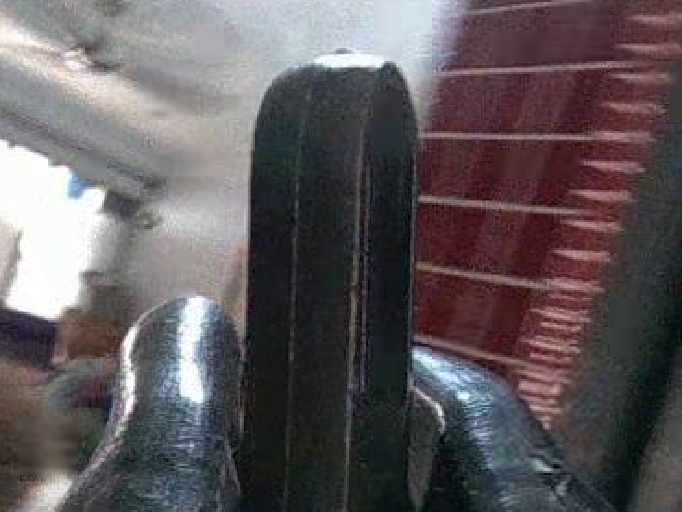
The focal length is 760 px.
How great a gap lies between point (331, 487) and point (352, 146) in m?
0.032

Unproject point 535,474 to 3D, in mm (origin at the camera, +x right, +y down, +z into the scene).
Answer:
(16, 18, 63)

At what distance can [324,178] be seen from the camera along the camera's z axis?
0.243 feet

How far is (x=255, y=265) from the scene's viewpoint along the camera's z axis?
0.075 metres

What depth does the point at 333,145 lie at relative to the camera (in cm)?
7.4

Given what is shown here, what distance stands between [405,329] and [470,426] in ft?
0.036

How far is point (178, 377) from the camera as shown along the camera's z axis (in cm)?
7.5

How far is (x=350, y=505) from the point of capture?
6.6cm

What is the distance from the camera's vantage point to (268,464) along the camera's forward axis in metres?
0.069

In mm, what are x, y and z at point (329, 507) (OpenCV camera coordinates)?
(-1, 23, 66)

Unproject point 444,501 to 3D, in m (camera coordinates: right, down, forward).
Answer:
(0.009, 0.022, 0.066)

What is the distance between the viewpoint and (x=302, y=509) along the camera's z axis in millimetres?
67

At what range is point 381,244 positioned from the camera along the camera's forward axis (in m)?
0.073

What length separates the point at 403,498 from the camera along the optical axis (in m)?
0.069
